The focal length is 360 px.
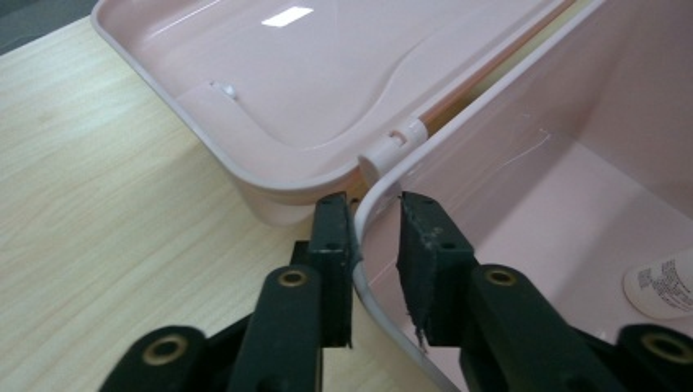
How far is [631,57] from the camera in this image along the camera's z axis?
20.2 centimetres

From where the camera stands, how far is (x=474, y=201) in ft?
0.757

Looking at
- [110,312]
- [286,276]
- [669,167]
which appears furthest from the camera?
[669,167]

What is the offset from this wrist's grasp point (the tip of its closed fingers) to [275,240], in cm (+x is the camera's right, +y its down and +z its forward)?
(-5.4, 2.0, 10.7)

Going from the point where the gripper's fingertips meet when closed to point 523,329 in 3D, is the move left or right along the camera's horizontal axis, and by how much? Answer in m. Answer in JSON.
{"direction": "right", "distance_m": 0.018}

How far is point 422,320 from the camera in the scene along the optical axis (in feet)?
0.263

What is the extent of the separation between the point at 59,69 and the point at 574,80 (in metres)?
0.372

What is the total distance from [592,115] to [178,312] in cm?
29.1

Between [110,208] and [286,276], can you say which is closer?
[286,276]

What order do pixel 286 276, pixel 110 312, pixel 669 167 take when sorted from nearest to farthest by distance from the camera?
pixel 286 276, pixel 110 312, pixel 669 167

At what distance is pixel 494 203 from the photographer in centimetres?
23.2

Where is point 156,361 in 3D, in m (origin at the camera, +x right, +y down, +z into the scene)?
(-0.029, 0.025, 0.054)

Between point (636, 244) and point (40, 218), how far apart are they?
1.245 feet

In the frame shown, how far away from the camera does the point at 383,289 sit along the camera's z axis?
0.694ft

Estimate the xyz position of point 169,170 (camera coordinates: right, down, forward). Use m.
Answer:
(-0.121, -0.018, 0.241)

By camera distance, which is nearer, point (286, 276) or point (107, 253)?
point (286, 276)

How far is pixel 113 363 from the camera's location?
0.189 m

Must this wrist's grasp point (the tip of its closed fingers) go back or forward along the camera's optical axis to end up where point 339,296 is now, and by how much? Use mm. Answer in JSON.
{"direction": "back", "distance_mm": 39}

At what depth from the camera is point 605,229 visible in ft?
0.744

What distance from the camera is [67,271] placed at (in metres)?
0.209

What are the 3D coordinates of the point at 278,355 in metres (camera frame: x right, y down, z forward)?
(-0.010, 0.023, 0.052)

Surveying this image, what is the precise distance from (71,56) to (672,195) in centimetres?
45.5

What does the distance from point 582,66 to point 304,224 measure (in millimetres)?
185

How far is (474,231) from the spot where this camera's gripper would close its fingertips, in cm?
13.1

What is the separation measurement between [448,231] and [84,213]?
0.241 metres

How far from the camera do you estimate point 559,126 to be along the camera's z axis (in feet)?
0.834
